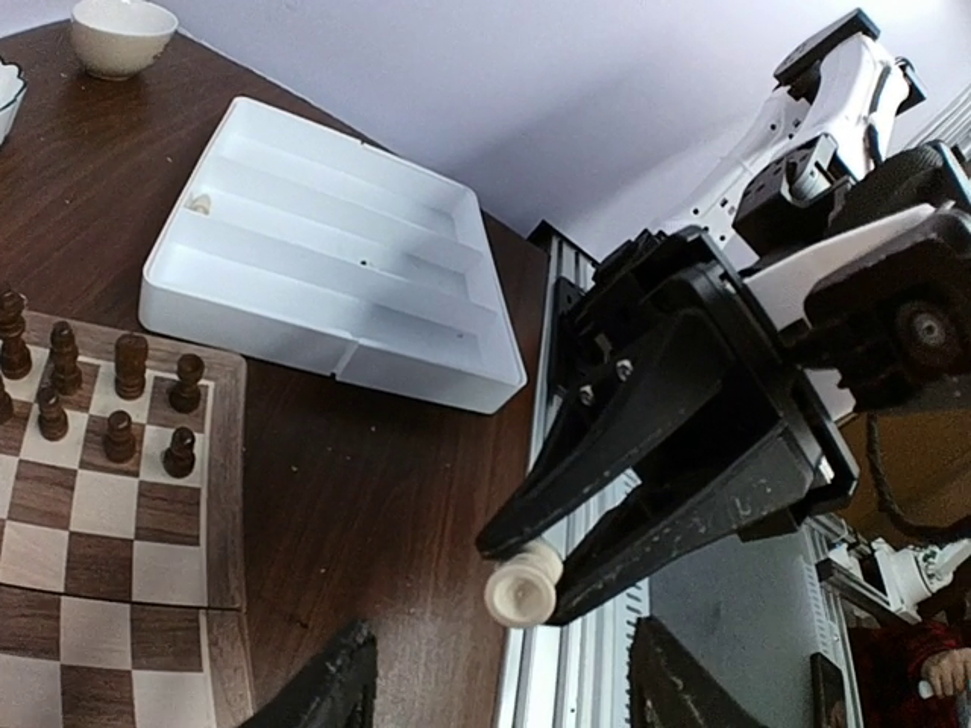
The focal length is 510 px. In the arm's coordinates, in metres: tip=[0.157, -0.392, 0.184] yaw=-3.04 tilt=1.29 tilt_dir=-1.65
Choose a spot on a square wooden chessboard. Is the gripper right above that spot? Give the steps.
Square wooden chessboard: at (123, 584)
Going straight down, the gripper lands at: (306, 714)
Error right in the picture ≈ -0.096 m
Error up in the picture ≈ 0.026 m
Picture right, in the arm's axes = (cos(yaw), sin(yaw)) = (cos(-3.04), sin(-3.04)) = (-0.995, -0.101)
Picture up, in the arm's axes = (-sin(yaw), cos(yaw)) = (0.101, -0.995)
Move = error right * picture right + error up * picture up = -0.096 * (-0.995, -0.101) + 0.026 * (0.101, -0.995) = (0.098, -0.016) m
Target = tip + move = (0.157, -0.392) + (0.098, -0.016) = (0.255, -0.408) m
Length of the move = sqrt(0.098^2 + (-0.016)^2) = 0.099 m
Lined up (within 0.02 m)? 0.099 >= 0.02, so no
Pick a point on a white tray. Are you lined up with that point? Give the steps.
White tray: at (278, 246)
Going straight down, the gripper lands at: (306, 714)
Error right in the picture ≈ -0.106 m
Error up in the picture ≈ 0.271 m
Picture right, in the arm's axes = (cos(yaw), sin(yaw)) = (cos(-3.04), sin(-3.04)) = (-0.995, -0.101)
Picture up, in the arm's axes = (-sin(yaw), cos(yaw)) = (0.101, -0.995)
Move = error right * picture right + error up * picture up = -0.106 * (-0.995, -0.101) + 0.271 * (0.101, -0.995) = (0.133, -0.259) m
Target = tip + move = (0.157, -0.392) + (0.133, -0.259) = (0.290, -0.651) m
Length of the move = sqrt(0.133^2 + (-0.259)^2) = 0.291 m
Lined up (within 0.02 m)? 0.291 >= 0.02, so no
